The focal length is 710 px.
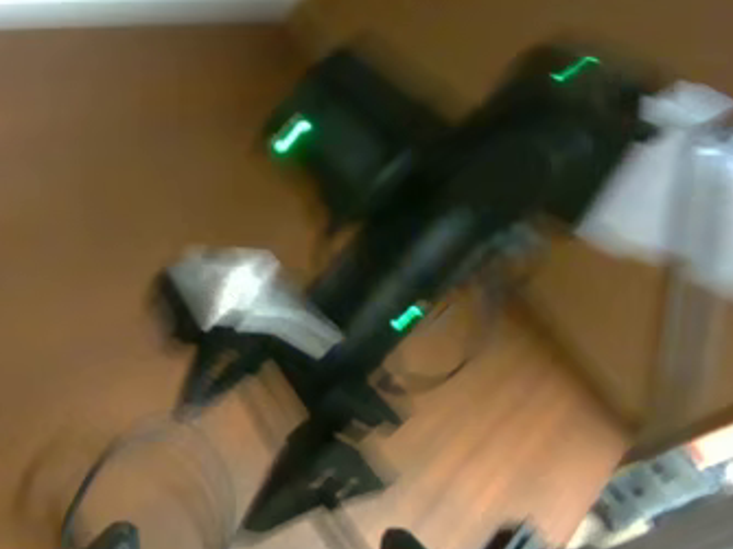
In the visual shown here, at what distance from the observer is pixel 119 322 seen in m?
0.59

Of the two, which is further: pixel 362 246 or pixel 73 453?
pixel 73 453

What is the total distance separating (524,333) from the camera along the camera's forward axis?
3.244ft

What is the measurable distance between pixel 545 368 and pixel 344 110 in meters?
0.70

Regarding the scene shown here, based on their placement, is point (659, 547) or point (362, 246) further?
point (659, 547)

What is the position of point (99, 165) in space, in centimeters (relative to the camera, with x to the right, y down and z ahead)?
(-26.8, -11.0, 69.2)

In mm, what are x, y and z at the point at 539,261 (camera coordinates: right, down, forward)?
(238, -17, 1037)

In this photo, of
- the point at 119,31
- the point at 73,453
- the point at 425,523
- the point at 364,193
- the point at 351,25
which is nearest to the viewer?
the point at 364,193

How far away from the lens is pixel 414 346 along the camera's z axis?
32.52 inches

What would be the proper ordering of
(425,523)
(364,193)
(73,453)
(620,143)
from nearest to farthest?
(620,143), (364,193), (73,453), (425,523)

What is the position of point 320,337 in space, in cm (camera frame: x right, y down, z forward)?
(-2.3, 3.2, 35.2)

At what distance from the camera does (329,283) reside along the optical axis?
0.36m

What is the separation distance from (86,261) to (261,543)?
28.8 cm

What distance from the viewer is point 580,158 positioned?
0.31 metres

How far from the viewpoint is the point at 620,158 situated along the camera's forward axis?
1.008 feet

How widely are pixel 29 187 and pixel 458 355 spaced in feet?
1.69

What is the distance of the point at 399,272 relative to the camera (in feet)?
1.15

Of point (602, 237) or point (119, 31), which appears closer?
point (602, 237)

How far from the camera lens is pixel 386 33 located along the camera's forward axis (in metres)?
1.08

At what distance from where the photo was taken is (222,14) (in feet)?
3.29

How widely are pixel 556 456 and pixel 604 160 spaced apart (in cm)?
62.9

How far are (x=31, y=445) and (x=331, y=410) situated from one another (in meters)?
0.28

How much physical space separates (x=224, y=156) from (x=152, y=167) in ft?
0.35
